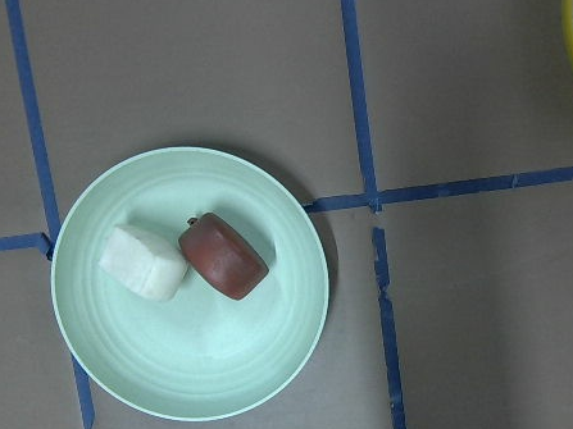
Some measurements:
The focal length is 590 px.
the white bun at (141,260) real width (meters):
0.062
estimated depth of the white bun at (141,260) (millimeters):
405
